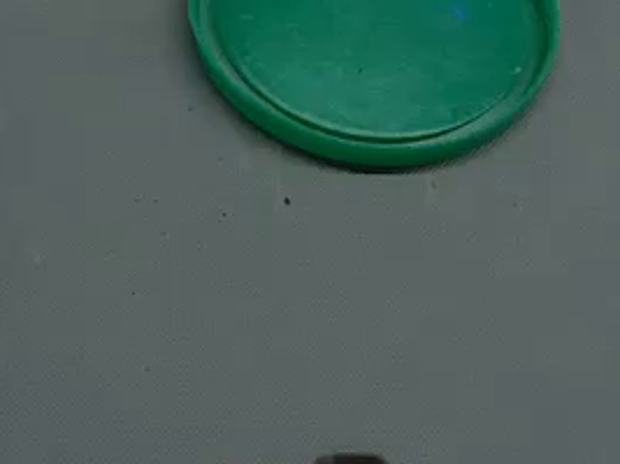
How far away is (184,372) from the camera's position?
27.6 cm

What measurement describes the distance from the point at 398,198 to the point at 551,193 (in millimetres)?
33

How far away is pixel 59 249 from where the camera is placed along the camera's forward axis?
289mm

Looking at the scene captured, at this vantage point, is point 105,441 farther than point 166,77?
No

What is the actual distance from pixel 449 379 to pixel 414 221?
0.04 metres

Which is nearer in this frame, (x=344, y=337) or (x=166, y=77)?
(x=344, y=337)

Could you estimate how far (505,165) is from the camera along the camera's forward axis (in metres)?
0.31

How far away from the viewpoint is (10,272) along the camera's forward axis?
11.23 inches

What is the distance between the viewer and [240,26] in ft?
1.05

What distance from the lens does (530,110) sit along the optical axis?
319mm

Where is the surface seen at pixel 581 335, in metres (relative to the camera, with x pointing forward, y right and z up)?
(0.288, 0.054, -0.021)

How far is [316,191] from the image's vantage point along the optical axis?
0.30 metres

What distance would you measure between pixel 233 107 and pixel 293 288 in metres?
0.05

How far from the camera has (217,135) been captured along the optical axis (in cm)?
30.8

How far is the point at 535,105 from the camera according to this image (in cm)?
32.0

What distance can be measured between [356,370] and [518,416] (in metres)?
0.03

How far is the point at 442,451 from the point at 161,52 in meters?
0.11

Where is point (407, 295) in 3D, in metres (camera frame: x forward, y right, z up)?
(0.290, 0.020, -0.013)

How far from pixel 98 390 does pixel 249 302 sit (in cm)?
3.6

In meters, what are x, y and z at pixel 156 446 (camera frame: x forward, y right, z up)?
(0.267, -0.029, -0.041)
